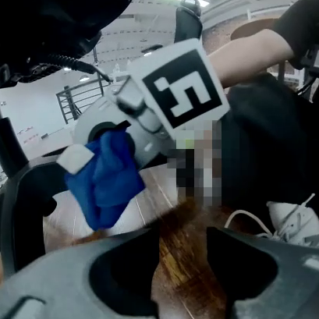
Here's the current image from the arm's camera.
<question>how far the cloth seen at column 104, row 180 from the spot at column 93, row 96
Tell me briefly.</question>
<answer>About 312.9 cm apart.</answer>
<question>Camera-to-spot at column 200, row 236 range? Tell me briefly.</question>
<answer>It's 16.5 cm away.</answer>
<question>does the cloth seen at column 104, row 180 sit further than 30 cm away from the lens
Return a boolean.</question>
<answer>False</answer>
<question>Is it the spot at column 93, row 96 or the spot at column 144, row 158 that's closer to the camera? Tell me briefly.</question>
<answer>The spot at column 144, row 158, it seems.</answer>
